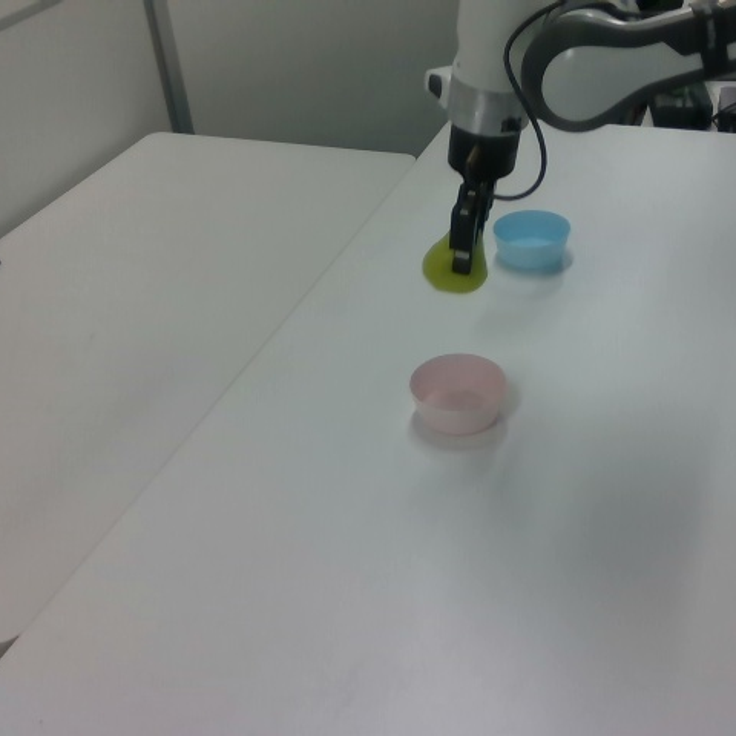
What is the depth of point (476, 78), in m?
0.919
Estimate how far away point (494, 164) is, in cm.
98.0
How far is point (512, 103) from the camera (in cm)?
93.1
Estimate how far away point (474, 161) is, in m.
0.978
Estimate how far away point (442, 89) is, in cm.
98.3
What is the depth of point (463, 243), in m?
1.028
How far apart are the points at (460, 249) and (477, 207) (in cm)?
4.8
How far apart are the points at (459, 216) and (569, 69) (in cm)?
22.7
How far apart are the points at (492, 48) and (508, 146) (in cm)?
11.2
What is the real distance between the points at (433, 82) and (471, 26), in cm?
11.5
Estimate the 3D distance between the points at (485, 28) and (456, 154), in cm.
14.2
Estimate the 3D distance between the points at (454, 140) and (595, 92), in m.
0.207
